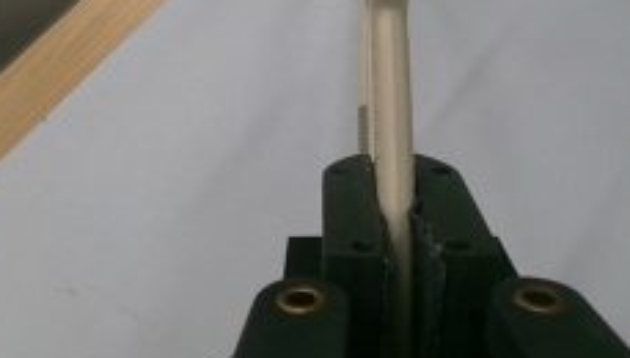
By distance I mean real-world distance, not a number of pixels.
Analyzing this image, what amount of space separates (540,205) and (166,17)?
0.220 metres

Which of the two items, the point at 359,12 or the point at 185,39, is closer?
the point at 359,12

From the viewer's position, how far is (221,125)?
0.884 feet

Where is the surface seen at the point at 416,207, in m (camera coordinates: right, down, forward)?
(0.015, 0.004, 0.091)

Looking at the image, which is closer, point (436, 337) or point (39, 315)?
point (436, 337)

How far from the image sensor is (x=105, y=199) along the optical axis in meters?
0.268

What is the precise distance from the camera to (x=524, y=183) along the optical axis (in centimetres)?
21.0

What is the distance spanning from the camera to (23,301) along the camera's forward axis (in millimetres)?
252

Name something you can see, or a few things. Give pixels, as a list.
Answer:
- thin hanger (389, 59)

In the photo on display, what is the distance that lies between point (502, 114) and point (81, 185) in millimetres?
188

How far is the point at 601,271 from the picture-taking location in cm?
18.6

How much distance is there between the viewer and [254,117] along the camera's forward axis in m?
0.266

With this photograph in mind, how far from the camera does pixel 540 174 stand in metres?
0.210

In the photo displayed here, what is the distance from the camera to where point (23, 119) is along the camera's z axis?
34.9 cm

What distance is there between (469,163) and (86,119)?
0.623ft

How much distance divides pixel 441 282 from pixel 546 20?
0.662 feet

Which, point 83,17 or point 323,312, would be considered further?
point 83,17

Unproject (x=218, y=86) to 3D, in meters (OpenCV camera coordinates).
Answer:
(-0.045, -0.044, 0.284)
